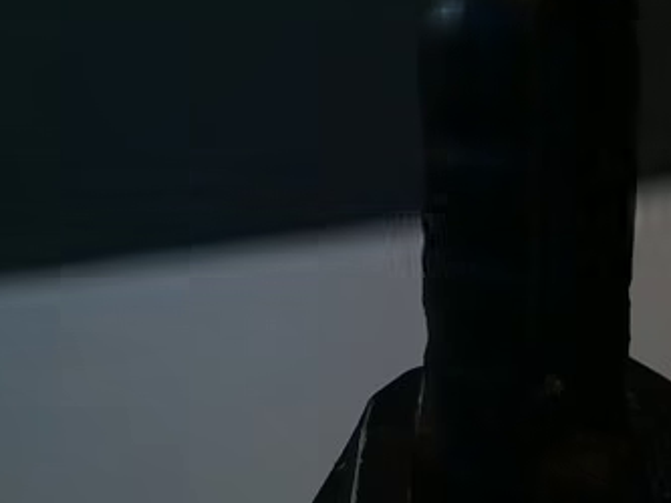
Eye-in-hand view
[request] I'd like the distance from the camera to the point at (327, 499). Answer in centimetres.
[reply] 7.4
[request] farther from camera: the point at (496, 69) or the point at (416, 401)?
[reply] point at (416, 401)
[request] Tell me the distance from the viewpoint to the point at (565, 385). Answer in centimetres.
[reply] 6.7
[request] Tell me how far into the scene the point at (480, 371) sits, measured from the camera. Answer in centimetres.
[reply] 6.8
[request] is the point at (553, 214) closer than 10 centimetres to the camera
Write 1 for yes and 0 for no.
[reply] 1
